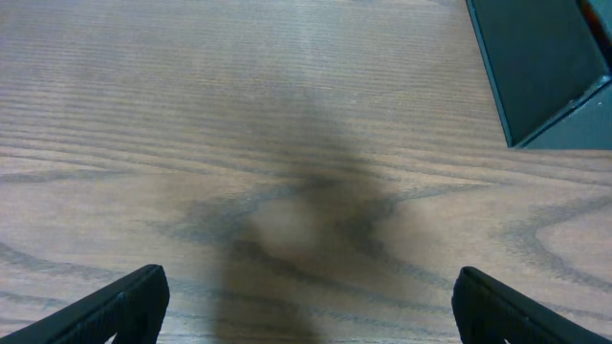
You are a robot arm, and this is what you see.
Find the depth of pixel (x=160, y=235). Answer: About 20 cm.
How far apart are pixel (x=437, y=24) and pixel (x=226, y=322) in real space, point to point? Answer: About 29 cm.
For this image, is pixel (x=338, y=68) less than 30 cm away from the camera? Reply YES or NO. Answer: YES.
